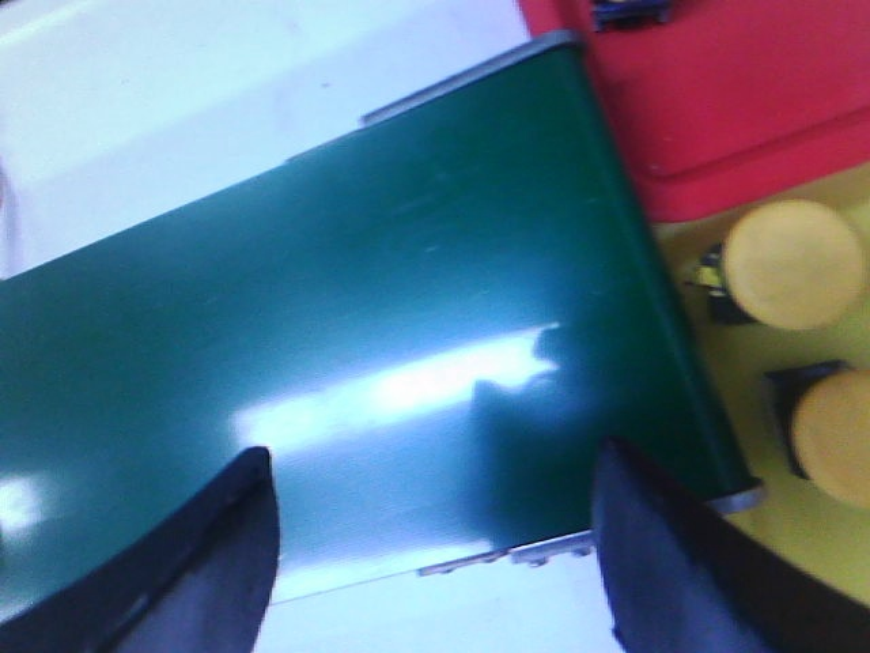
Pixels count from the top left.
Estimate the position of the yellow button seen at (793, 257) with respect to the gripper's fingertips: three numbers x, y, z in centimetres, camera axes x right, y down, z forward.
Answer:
(10.1, -4.7, 7.7)
